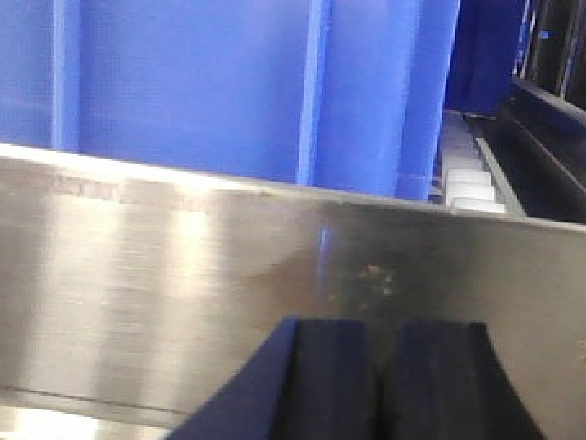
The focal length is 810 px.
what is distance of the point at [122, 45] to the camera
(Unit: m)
The point at [122, 45] sits about 0.209 m away.
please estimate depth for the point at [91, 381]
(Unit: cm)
It's 20.5 cm away.
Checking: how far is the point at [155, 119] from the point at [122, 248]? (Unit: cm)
Somewhere around 4.3 cm.
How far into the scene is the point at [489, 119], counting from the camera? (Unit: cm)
Close to 65.7 cm.
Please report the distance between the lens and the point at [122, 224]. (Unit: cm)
19.4 cm, roughly.
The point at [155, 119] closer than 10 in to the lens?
Yes
